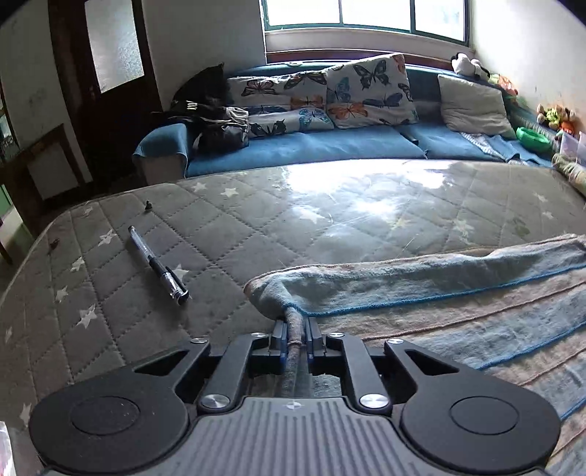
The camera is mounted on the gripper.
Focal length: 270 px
The surface at (x=148, y=173) is how far from the camera? Reply in plain English.
Around 45.1 inches.
I need to know: is the striped towel at (x=457, y=304) nearer the camera than the quilted star-print mattress at (x=219, y=226) is? (yes/no)
yes
i need the depth for the surface at (x=195, y=156)
Reply in plain English.
Depth: 48.7 inches.
The quilted star-print mattress at (x=219, y=226) from the striped towel at (x=457, y=304), distance? Reply in plain English.
approx 9.1 inches
Please report the distance between the lens and the surface at (x=212, y=108). Reply in plain English.
Approximately 49.3 inches.
Which one is farther, camera-wise: the surface at (x=228, y=130) or the surface at (x=303, y=261)? Reply in plain English.
The surface at (x=228, y=130) is the farther one.
ok so the surface at (x=243, y=47) and the surface at (x=166, y=180), which one is further away from the camera in this shot
Reply in plain English.
That's the surface at (x=243, y=47).
